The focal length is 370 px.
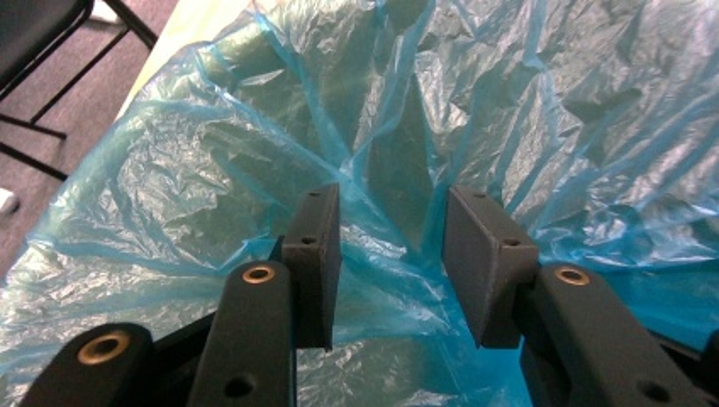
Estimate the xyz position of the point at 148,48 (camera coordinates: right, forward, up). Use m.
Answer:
(-0.737, 1.276, 0.543)

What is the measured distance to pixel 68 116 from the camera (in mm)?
1276

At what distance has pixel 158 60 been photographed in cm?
39.5

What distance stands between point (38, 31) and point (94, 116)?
56.6cm

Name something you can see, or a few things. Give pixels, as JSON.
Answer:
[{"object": "blue bag", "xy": [399, 144]}]

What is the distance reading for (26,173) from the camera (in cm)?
123.2

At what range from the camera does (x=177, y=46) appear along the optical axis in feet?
1.295

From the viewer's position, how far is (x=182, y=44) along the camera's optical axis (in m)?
0.394

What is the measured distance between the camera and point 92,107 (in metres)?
1.267

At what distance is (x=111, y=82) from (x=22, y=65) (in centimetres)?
58.4

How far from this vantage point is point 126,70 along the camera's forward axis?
128.5 cm

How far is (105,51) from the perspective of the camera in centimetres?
115.6

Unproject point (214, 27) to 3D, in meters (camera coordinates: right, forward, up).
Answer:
(-0.155, 0.392, 0.188)

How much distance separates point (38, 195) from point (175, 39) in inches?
46.13
